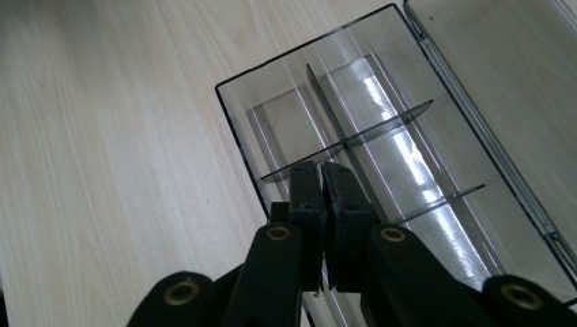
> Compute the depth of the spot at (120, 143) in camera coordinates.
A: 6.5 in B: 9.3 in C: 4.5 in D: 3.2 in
B
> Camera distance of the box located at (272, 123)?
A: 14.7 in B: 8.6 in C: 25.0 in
B
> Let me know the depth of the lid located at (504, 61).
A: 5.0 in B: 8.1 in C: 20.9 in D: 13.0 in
B
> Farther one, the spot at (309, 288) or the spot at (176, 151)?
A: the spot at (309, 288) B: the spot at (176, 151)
B
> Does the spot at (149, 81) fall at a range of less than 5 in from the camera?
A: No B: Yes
A
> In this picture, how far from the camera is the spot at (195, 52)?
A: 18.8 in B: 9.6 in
B
